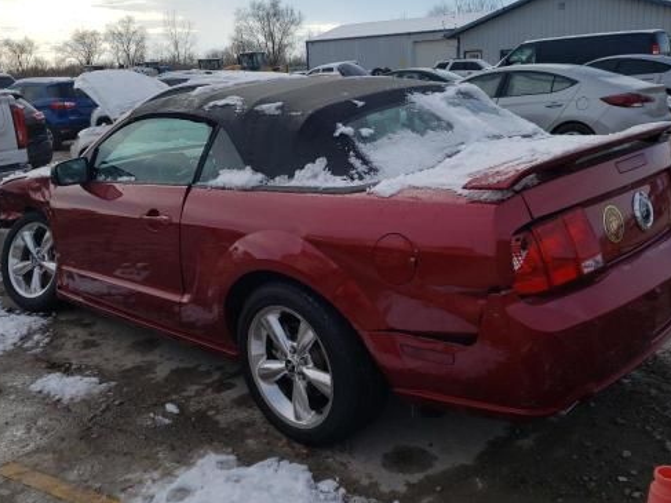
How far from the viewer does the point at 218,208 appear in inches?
124

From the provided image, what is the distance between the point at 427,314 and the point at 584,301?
53cm

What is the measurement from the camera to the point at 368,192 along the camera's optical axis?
2641 millimetres

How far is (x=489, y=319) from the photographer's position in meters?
2.28

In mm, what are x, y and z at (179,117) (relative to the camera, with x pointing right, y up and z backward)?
(-809, 696, -3609)

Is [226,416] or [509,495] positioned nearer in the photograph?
[509,495]

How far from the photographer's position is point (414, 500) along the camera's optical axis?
2.61 metres

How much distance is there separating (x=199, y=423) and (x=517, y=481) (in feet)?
4.86

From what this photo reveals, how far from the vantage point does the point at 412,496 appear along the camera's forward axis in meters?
2.64

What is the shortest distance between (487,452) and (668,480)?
3.92ft

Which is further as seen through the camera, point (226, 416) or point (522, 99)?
point (522, 99)

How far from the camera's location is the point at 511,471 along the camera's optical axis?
8.99 ft

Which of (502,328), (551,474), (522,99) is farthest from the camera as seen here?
(522,99)

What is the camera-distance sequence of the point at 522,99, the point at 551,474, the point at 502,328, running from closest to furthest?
the point at 502,328 < the point at 551,474 < the point at 522,99

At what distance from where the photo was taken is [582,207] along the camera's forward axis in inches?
95.5

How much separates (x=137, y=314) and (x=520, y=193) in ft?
7.68

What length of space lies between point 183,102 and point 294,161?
0.99m

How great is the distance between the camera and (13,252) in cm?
499

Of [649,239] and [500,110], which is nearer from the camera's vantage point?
[649,239]

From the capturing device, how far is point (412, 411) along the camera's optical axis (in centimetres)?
323

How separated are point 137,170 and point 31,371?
1322 millimetres

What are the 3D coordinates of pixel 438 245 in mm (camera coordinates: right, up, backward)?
(353, 19, -2348)

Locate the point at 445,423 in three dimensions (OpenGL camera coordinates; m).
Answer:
(0.50, -0.78, -3.13)
